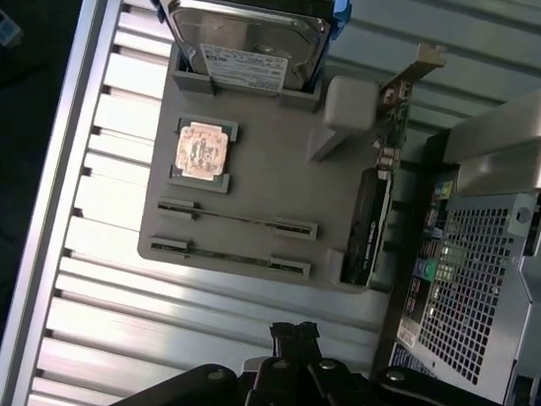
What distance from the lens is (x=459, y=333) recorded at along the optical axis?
260 millimetres

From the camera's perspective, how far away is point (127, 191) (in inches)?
14.53

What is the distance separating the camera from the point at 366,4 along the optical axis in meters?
0.384

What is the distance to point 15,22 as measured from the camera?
3.920 feet

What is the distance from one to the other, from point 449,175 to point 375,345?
170 mm

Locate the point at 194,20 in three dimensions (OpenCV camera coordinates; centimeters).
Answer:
(-4.6, -11.0, 23.7)

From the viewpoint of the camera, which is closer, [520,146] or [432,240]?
[520,146]

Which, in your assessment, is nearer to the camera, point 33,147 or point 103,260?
point 103,260

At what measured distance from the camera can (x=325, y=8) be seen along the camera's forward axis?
0.719ft

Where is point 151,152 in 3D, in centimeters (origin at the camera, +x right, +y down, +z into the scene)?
(-11.3, -4.8, 36.9)

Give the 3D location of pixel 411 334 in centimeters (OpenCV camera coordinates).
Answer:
(12.0, 11.2, 32.7)

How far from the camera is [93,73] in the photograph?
0.371 m

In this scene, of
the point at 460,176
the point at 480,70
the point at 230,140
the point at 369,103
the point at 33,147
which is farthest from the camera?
the point at 33,147

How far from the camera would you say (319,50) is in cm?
25.9

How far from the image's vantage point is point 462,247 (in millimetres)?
286

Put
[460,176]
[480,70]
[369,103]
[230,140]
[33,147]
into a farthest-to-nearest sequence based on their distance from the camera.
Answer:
[33,147] → [480,70] → [230,140] → [460,176] → [369,103]

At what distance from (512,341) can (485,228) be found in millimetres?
82

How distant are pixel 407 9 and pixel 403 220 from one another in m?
0.206

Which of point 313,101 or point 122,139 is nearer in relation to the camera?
point 313,101

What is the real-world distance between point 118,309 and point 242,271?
4.95 inches

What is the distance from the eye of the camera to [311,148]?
1.175ft

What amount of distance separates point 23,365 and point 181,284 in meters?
0.173

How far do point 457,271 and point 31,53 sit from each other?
1354 millimetres
